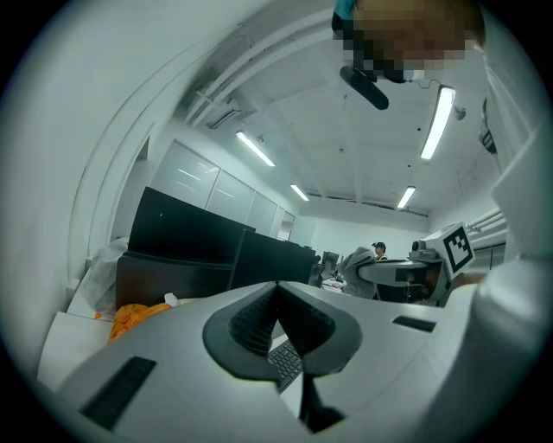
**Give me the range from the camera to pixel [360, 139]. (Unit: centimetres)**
221.8 centimetres, roughly.

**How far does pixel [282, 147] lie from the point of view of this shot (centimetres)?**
Looks like 337.8 centimetres.

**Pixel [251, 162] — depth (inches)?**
I'd estimate 137.4 inches.

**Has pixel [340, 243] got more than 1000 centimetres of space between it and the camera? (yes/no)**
no

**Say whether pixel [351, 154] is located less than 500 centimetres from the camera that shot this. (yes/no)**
yes

